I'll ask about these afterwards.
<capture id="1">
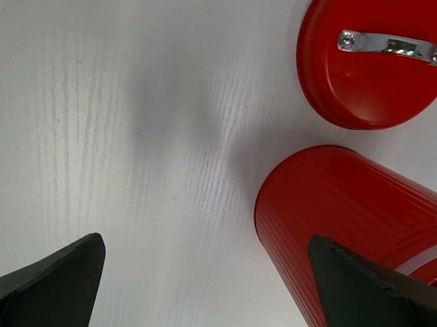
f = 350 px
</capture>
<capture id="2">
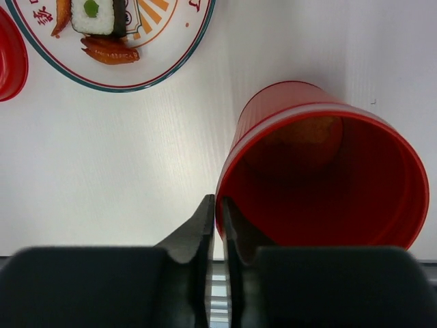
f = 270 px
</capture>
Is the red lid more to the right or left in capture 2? Left.
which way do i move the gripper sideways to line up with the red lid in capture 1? Right.
